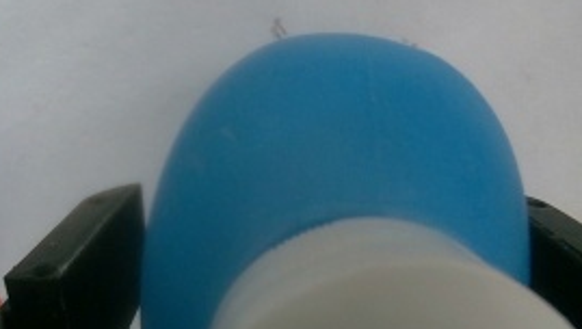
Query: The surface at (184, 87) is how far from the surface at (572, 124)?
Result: Approximately 0.181m.
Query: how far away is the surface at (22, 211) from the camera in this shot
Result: Estimated at 0.212m.
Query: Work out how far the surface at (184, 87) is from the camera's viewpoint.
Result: It's 0.211m away.
